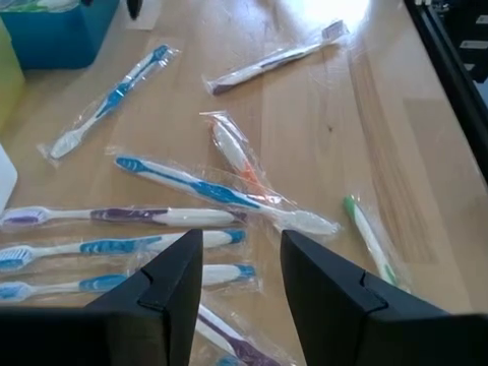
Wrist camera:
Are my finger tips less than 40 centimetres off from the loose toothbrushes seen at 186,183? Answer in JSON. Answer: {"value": true}
